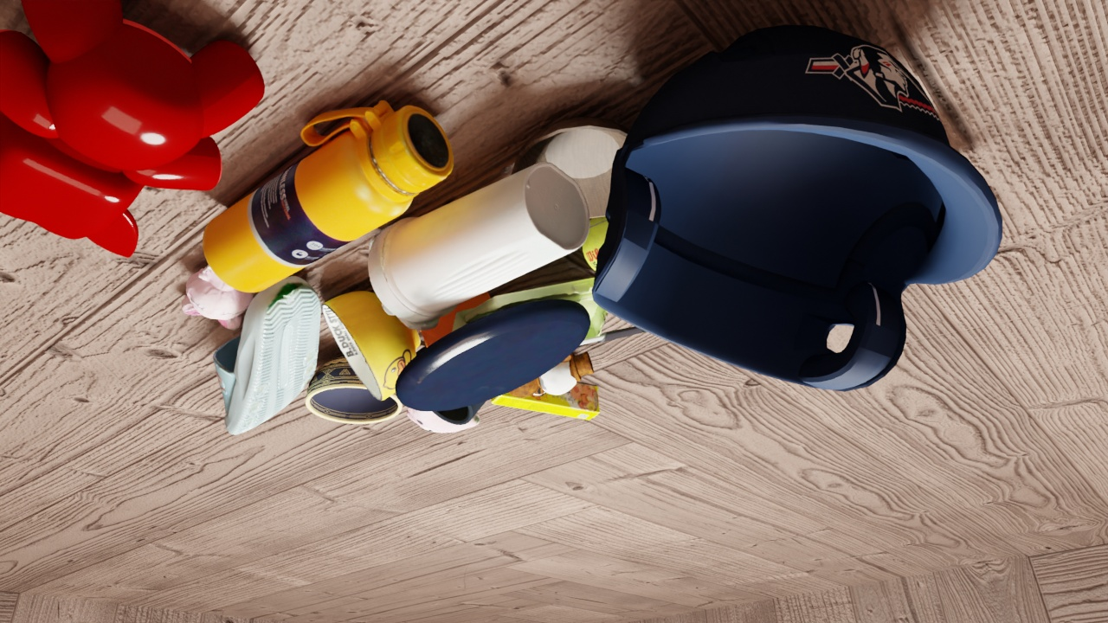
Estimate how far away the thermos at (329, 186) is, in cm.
64.3
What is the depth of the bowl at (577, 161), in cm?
65.1
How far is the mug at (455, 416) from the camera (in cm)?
92.3
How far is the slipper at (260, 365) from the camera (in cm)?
85.3
